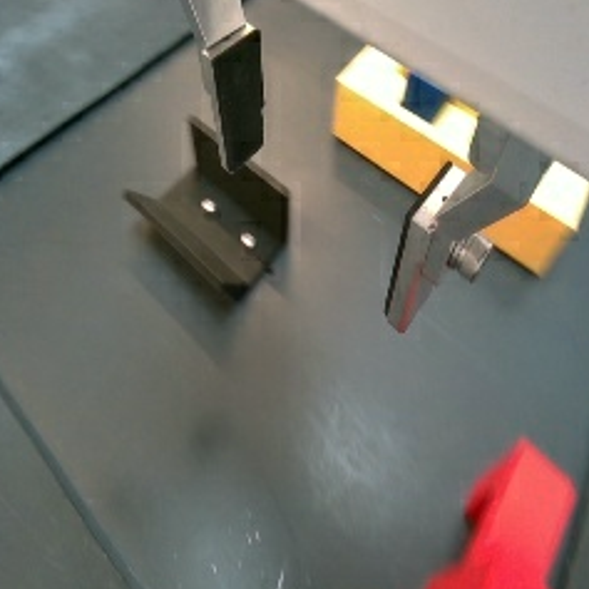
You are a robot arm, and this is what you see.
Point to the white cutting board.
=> no white cutting board in this image
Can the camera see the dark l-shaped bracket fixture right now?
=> yes
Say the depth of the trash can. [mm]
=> no trash can in this image
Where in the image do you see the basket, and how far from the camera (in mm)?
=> not visible
